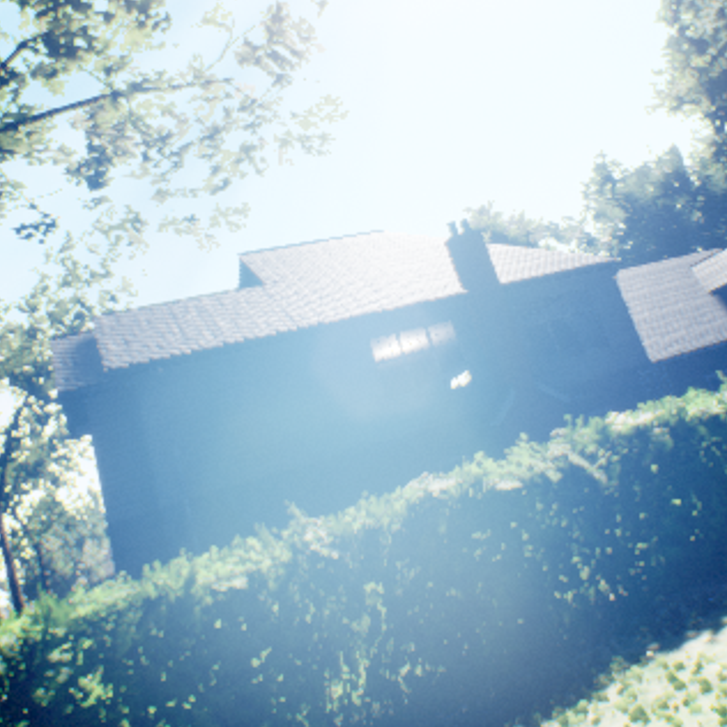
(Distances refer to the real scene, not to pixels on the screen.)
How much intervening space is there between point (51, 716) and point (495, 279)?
16.6m

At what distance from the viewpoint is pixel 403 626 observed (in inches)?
370

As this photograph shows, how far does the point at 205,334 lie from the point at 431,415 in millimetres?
6533

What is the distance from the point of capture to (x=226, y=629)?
884 centimetres

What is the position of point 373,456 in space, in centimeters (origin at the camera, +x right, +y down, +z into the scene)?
(31, 230, 2009)

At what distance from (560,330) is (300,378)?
15.6 metres

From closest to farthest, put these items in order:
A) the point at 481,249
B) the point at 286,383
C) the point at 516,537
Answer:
the point at 516,537 < the point at 286,383 < the point at 481,249

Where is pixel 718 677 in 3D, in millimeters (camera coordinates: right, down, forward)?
(3181, 2725, 7021)

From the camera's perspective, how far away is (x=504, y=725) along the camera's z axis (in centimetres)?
772

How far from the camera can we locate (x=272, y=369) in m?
19.9

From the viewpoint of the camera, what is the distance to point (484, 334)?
70.7 feet

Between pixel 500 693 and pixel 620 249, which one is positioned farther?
pixel 620 249

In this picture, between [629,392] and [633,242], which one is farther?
[633,242]

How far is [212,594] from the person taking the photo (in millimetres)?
9011

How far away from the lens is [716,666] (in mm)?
7384

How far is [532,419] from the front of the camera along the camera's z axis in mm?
21065

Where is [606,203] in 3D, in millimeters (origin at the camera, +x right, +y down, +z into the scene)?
(25676, -17021, 75083)

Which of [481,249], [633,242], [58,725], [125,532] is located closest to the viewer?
[58,725]

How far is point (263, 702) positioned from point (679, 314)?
22271 millimetres

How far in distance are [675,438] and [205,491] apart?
11409 mm

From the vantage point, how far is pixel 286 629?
29.7 feet

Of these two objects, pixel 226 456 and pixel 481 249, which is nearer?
pixel 226 456

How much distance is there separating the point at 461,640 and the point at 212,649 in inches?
121
